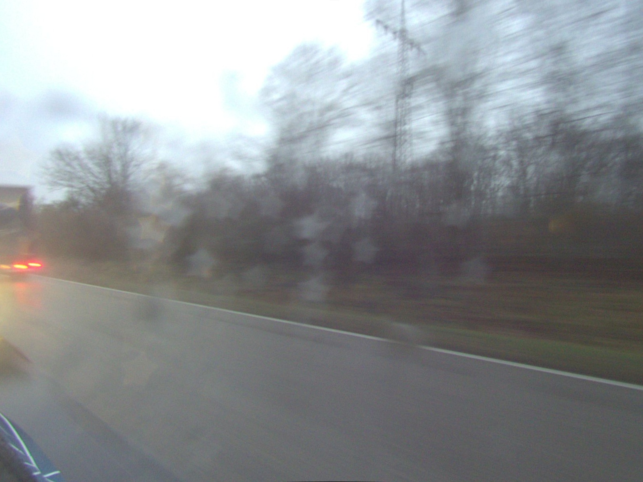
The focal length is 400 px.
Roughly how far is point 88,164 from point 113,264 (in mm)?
9200

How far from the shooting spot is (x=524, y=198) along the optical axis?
8847 millimetres

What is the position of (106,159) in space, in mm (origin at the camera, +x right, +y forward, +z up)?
(-14993, 28622, 5555)

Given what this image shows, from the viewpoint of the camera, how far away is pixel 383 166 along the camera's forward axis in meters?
11.6

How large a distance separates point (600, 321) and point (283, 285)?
8384 millimetres

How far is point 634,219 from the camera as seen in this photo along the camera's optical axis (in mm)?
7267

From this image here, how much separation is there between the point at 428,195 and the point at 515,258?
2595mm

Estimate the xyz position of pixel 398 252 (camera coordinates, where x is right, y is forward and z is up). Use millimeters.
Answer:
(2254, 11625, -325)

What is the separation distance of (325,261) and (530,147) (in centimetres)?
659

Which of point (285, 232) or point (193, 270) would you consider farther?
point (193, 270)

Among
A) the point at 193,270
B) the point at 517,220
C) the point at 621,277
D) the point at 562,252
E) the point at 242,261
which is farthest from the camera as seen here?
the point at 193,270

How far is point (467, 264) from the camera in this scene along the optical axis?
31.0 feet

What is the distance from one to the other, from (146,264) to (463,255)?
57.0ft

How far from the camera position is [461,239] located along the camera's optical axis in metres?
9.47

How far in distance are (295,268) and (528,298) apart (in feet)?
24.9

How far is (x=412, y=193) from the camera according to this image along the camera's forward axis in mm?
10665

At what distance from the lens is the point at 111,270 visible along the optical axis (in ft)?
77.0

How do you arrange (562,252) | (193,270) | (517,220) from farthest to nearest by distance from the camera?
(193,270) → (517,220) → (562,252)

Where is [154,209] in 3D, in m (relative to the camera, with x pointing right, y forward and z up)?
(-8.79, 21.52, 1.59)

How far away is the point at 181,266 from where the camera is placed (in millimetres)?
18568

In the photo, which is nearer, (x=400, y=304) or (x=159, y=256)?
(x=400, y=304)

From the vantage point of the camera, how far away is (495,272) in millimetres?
8920

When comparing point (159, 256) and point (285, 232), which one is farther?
point (159, 256)
